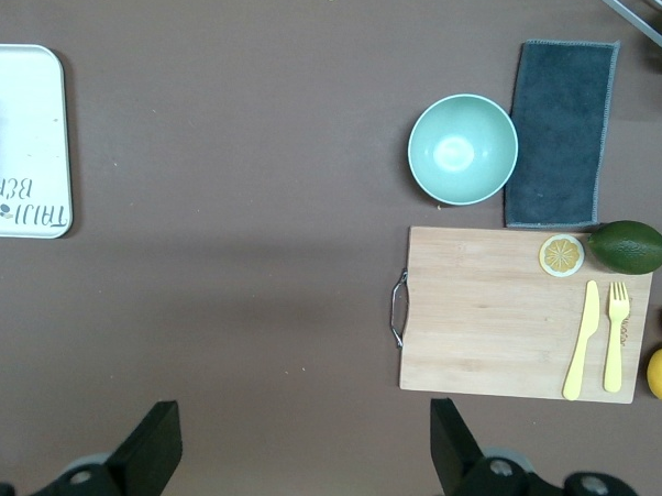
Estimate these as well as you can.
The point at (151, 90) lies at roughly 23.1in from the camera.
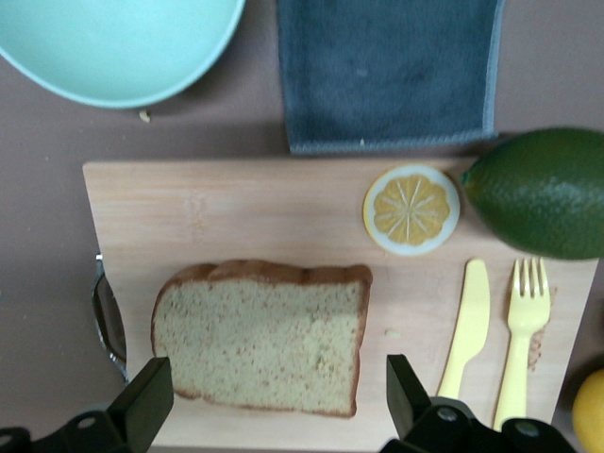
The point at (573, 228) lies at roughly 6.5in from the camera.
